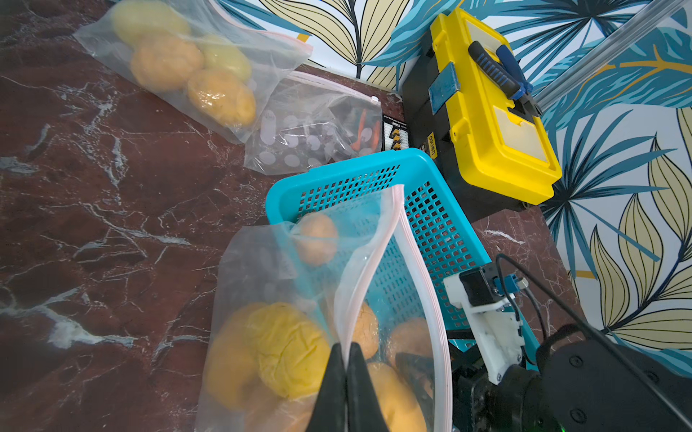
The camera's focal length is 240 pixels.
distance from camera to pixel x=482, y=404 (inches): 8
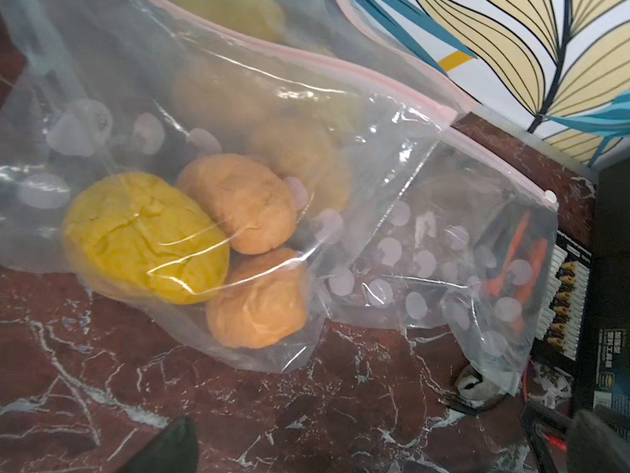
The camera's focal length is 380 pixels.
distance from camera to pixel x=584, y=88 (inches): 15
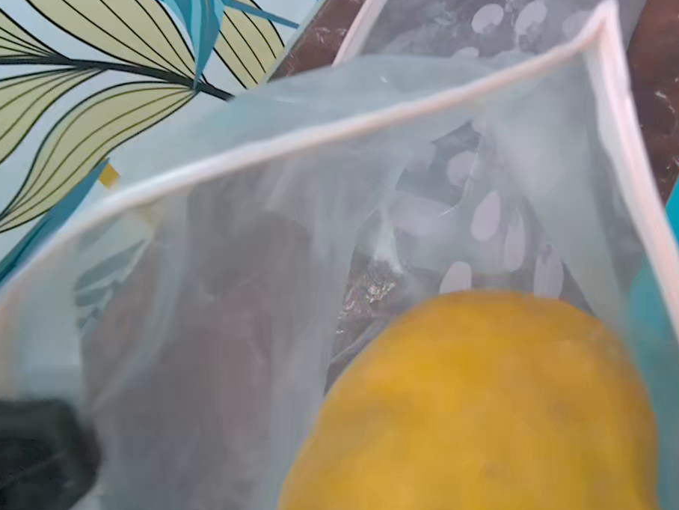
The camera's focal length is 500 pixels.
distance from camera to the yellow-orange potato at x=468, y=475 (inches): 3
